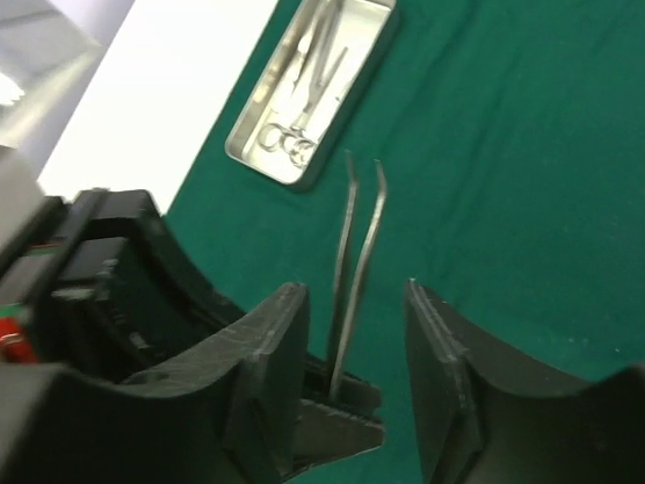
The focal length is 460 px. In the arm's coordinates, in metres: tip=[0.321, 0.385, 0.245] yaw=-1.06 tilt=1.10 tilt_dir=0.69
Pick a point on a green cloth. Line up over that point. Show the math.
Green cloth: pixel (542, 113)
Going straight down, the gripper lands at: (444, 309)
Offset right in the picture ≈ 0.085 m
Offset up in the picture ≈ 0.160 m
Picture right, in the arm's axes = (cos(yaw), sin(yaw)) = (cos(-1.06), sin(-1.06)) = (0.489, -0.872)
Picture up, in the arm's axes = (-sin(yaw), cos(yaw)) = (0.872, 0.489)
Move = offset right * picture right + offset up * picture up = 0.085 * (0.489, -0.872) + 0.160 * (0.872, 0.489) = (0.181, 0.004) m
New position = tip + move = (0.321, 0.385) + (0.181, 0.004) = (0.502, 0.389) m
Distance to move = sqrt(0.181^2 + 0.004^2) = 0.181 m
Already lined up (within 0.02 m)? 0.181 >= 0.02, so no
